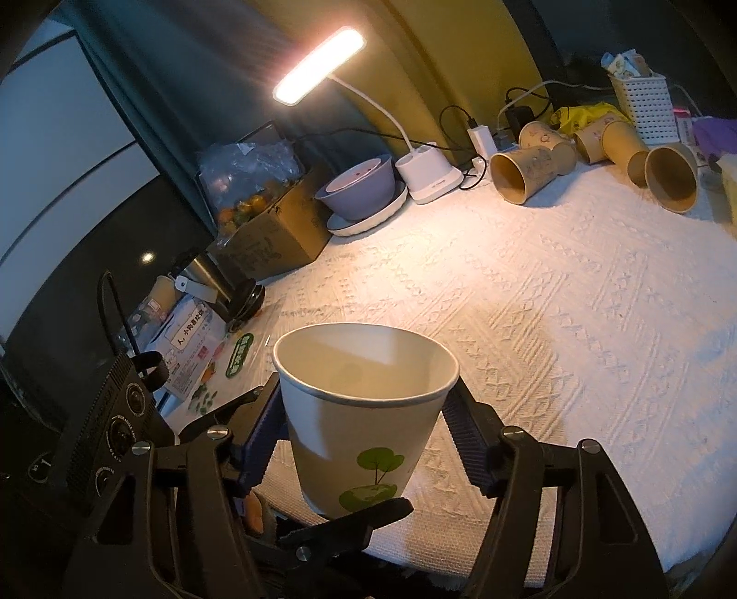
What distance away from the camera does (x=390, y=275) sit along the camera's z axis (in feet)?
1.205

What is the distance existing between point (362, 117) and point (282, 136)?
0.211m

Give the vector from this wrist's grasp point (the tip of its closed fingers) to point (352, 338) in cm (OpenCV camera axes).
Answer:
(-0.7, -1.9, 0.4)

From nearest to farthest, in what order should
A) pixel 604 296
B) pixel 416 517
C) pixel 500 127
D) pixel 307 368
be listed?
pixel 307 368 < pixel 416 517 < pixel 604 296 < pixel 500 127

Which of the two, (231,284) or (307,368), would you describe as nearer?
(307,368)

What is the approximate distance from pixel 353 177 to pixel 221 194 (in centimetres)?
29.6

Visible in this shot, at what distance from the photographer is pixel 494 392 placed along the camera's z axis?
184 mm

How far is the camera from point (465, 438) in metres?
0.084

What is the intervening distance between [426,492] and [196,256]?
547mm

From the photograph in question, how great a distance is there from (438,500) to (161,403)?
600 millimetres

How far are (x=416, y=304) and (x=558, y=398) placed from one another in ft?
0.591

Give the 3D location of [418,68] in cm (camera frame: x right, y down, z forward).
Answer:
(9.5, -41.2, 37.0)

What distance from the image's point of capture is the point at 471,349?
0.733ft

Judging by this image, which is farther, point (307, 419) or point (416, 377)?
point (416, 377)

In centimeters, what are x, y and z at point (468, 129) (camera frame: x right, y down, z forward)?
(18.2, -30.1, 40.9)

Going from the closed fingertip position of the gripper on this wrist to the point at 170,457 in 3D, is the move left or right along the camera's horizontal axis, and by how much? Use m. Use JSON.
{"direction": "left", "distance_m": 0.061}

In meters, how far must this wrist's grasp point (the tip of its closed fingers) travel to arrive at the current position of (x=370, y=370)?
0.005

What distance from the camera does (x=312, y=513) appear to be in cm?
18.1

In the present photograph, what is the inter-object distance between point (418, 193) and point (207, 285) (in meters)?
0.441

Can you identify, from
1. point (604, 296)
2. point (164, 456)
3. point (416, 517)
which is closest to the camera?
point (164, 456)

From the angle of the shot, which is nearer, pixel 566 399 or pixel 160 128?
pixel 566 399

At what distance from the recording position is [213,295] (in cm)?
49.3

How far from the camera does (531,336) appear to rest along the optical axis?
196mm

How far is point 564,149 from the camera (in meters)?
0.284

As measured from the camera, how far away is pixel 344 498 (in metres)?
0.093

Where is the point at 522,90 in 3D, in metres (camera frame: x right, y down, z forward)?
(0.259, -0.348, 0.316)

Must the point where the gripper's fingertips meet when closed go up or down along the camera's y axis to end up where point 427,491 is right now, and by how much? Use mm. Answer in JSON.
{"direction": "down", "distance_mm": 91}
